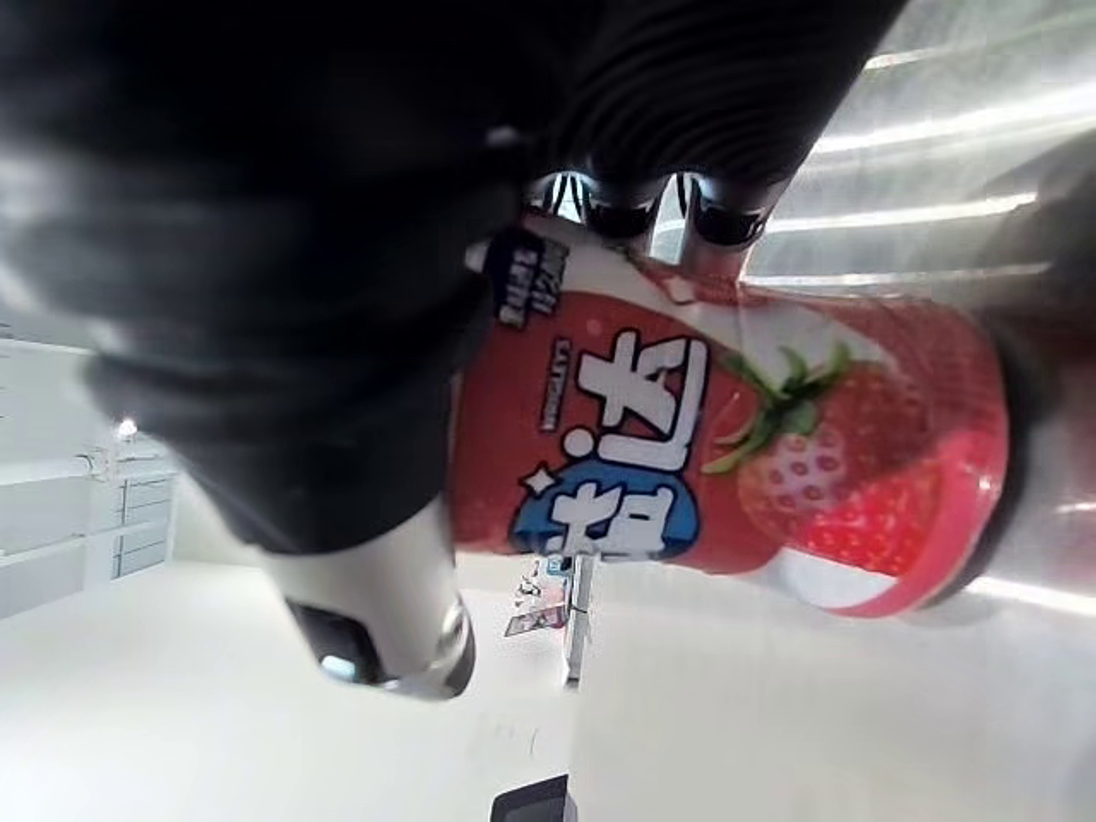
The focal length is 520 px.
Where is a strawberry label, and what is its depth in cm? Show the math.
Pixel: (809, 446)
Edges: (708, 571), (755, 297)
Apparent size = √((755 − 708)² + (571 − 297)²) = 278 px
Physical size ≈ 5.0 cm
Depth = focal length × physical size / apparent size = 520 × 5.0 / 278 = 9.4 cm
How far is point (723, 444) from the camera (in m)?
0.09
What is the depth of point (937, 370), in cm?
8.7
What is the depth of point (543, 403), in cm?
8.0
